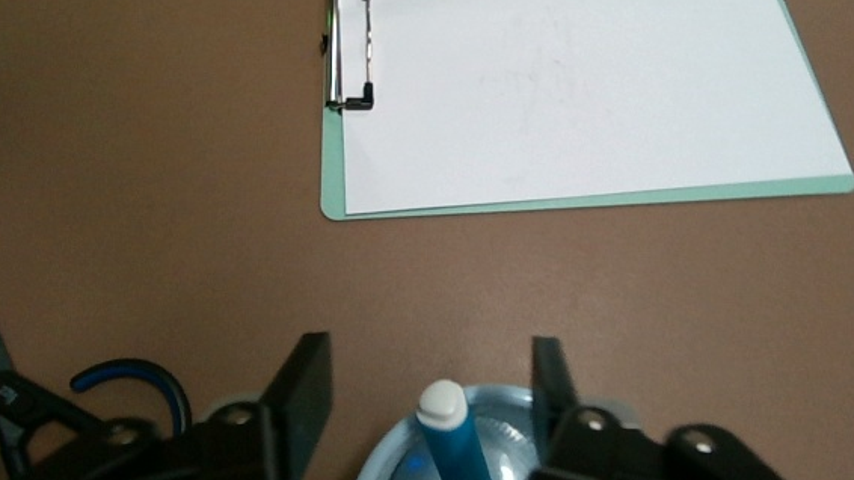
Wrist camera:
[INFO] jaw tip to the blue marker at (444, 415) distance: 14 mm.
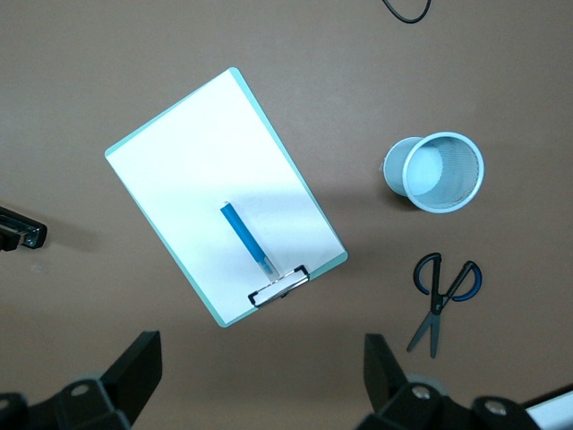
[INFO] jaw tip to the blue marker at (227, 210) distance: 333 mm.
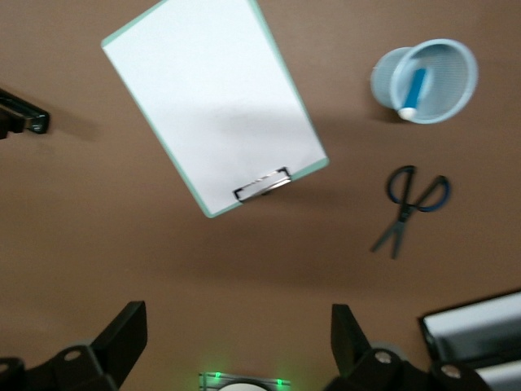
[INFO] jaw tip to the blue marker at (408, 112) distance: 297 mm.
